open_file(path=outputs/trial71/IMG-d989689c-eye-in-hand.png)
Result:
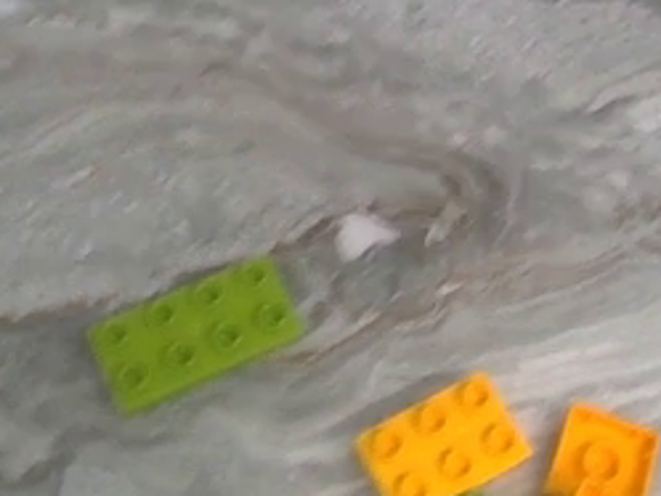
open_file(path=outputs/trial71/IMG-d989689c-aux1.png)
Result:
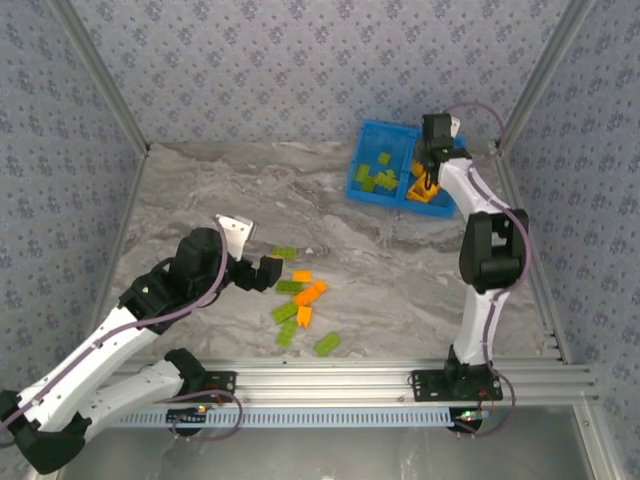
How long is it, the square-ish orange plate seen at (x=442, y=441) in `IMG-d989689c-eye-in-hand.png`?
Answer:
2 in
